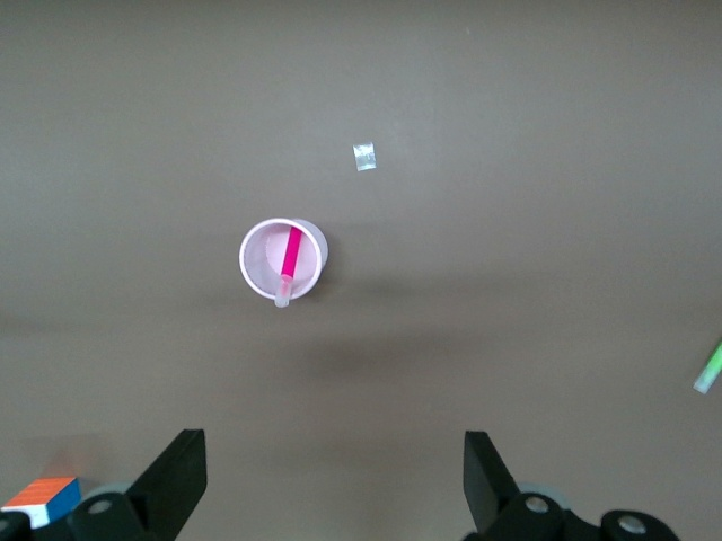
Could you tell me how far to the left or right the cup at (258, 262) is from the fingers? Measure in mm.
Maybe 114 mm left.
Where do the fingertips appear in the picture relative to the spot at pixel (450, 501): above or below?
In the picture, the fingertips are above the spot at pixel (450, 501).
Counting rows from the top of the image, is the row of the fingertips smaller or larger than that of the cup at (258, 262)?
The row number is larger for the fingertips.
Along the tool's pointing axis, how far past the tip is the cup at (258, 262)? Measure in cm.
That'd be 35.2 cm.
